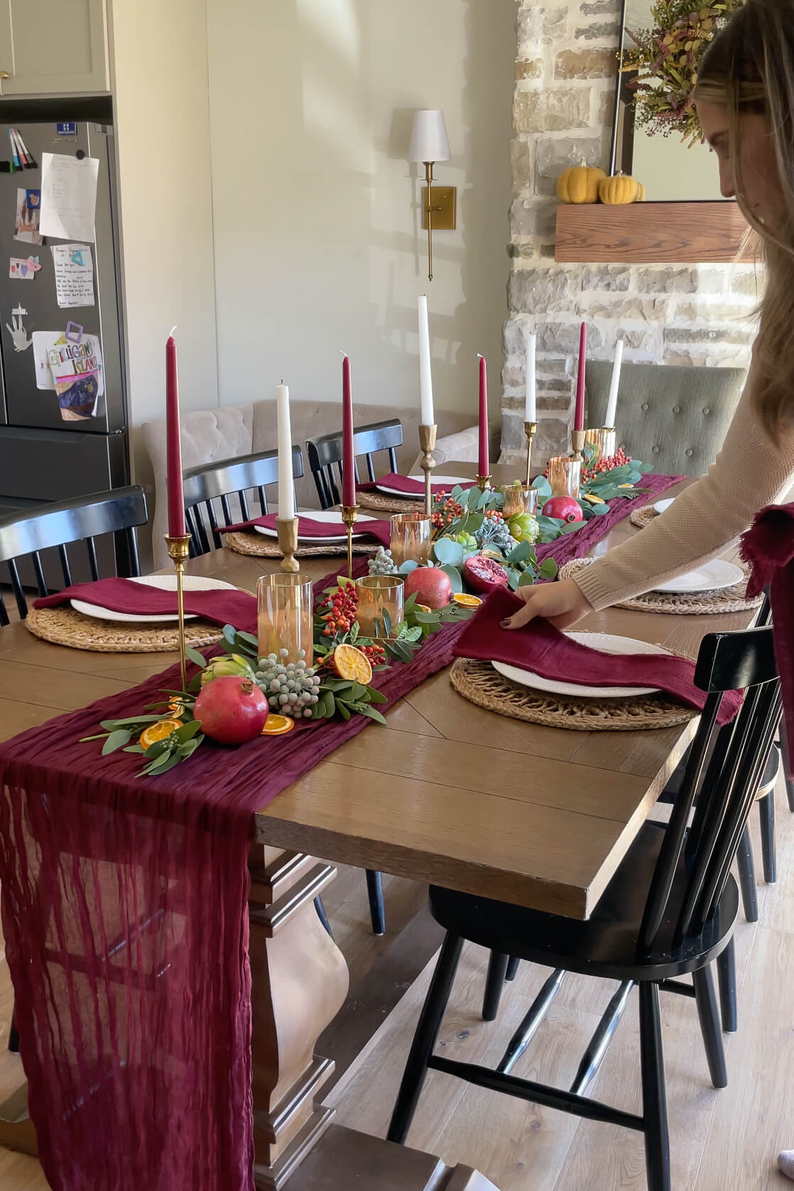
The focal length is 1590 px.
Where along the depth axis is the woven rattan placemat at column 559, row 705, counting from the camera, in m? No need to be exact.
2.3 m
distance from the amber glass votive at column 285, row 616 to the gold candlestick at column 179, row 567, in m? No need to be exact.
0.2 m
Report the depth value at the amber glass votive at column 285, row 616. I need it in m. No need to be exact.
2.3 m
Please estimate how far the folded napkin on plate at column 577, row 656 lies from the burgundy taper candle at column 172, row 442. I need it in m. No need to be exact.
0.7 m
